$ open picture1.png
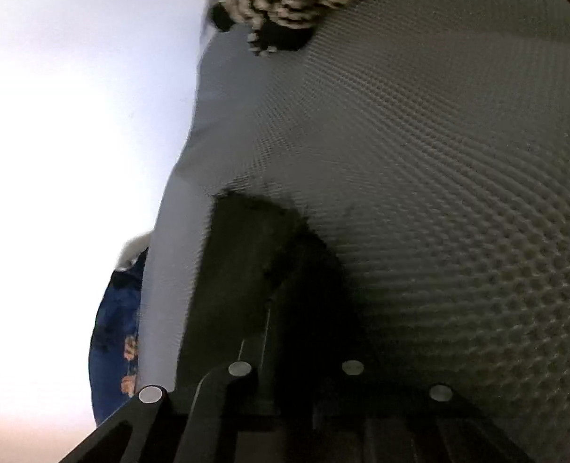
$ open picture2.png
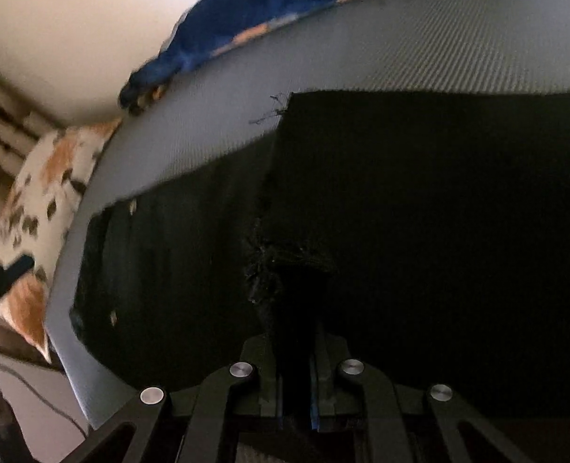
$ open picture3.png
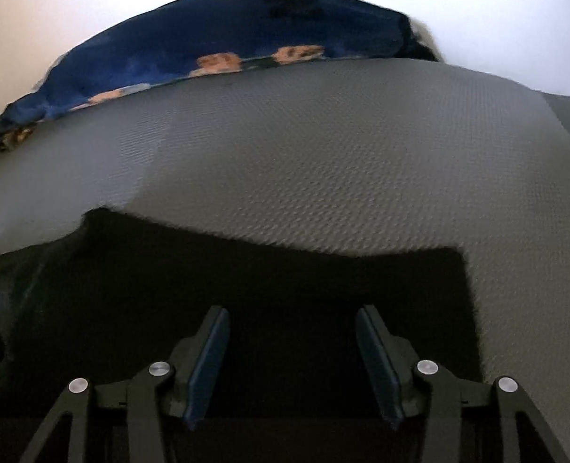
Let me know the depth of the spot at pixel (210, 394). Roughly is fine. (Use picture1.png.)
7 centimetres
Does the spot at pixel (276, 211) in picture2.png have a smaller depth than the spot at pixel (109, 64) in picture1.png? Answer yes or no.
yes
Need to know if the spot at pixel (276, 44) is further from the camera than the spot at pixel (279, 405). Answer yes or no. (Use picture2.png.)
yes
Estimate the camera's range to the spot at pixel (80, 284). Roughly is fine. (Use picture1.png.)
50 centimetres
